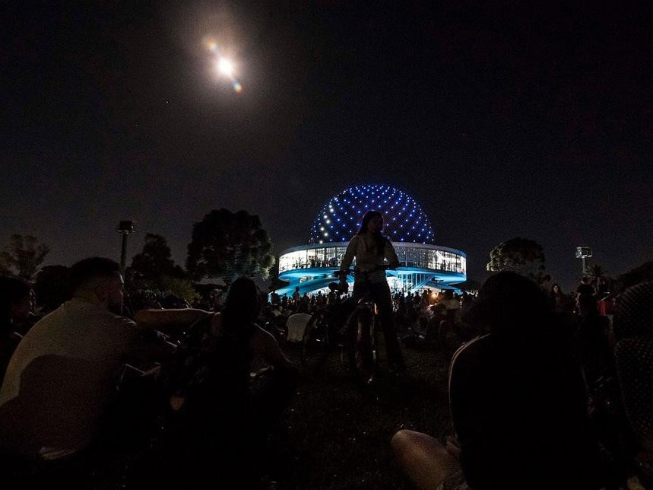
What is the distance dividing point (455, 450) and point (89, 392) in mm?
1870

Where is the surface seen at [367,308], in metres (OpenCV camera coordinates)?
(0.51, 0.80, 5.83)

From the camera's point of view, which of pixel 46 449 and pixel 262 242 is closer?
pixel 46 449

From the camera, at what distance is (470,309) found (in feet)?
6.37

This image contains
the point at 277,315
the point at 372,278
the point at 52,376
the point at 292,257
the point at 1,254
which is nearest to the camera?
the point at 52,376

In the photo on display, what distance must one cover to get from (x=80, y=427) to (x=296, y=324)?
8.03m

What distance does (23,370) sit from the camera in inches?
91.2

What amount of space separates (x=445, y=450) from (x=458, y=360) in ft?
2.32

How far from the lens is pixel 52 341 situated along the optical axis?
2325 millimetres

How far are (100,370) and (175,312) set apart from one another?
0.53 m

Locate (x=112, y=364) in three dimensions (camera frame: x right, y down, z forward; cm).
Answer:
(-113, 63, 244)

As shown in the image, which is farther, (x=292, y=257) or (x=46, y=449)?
(x=292, y=257)

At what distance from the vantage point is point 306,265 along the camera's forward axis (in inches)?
2875

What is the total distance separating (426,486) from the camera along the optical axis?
2.20 meters

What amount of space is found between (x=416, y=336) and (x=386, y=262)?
18.4ft

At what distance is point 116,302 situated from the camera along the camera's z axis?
2.76m

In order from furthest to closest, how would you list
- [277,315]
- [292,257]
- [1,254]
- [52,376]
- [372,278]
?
1. [292,257]
2. [1,254]
3. [277,315]
4. [372,278]
5. [52,376]

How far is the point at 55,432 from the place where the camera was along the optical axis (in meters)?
2.38

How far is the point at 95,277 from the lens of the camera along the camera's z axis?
263 centimetres

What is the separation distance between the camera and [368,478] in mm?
2836

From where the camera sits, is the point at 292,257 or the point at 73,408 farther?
the point at 292,257

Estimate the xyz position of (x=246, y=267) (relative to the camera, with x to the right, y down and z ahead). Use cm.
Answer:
(-1053, 297, 6115)

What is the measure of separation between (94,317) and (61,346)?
0.66ft
